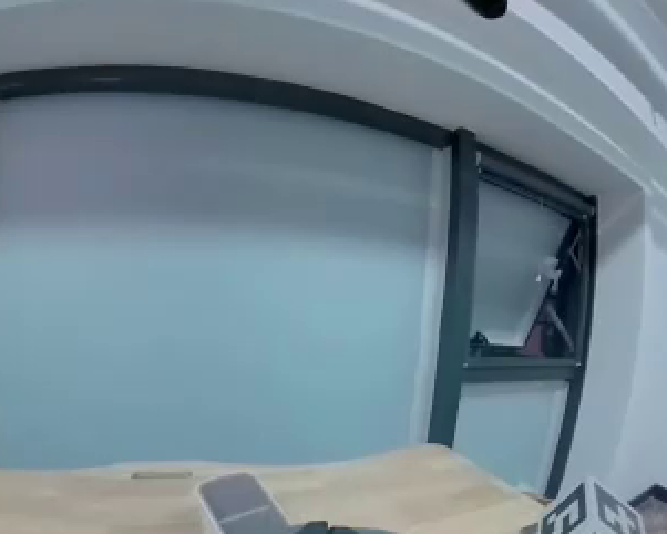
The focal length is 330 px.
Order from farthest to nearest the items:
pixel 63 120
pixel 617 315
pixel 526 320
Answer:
1. pixel 526 320
2. pixel 617 315
3. pixel 63 120

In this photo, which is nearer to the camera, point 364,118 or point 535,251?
point 364,118

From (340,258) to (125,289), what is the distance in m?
0.704

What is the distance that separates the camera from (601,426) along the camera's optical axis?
134.5cm

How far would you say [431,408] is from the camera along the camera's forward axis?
120.0cm

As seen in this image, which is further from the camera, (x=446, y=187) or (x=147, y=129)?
(x=446, y=187)

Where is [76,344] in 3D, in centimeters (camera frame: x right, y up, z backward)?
(-79.2, -19.4, -85.7)

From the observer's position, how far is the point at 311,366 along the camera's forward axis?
1.105 m

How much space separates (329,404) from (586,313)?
4.927 ft

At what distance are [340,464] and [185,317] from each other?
2.134 feet

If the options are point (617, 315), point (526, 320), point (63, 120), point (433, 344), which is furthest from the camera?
point (526, 320)

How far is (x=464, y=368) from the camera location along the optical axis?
121.7 centimetres

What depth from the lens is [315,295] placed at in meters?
1.134

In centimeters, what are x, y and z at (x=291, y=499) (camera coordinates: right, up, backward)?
(-7.6, -40.6, -48.8)

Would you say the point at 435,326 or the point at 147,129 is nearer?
the point at 147,129

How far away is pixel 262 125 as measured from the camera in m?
1.128

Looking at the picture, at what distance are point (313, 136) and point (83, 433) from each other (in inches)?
49.47

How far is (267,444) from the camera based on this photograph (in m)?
1.023

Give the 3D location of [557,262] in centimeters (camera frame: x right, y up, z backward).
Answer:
(126.5, 8.4, -174.2)

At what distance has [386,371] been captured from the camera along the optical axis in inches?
47.45

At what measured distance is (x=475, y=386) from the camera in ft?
4.334

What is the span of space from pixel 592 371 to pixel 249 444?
1780 mm

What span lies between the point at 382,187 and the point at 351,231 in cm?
21.5
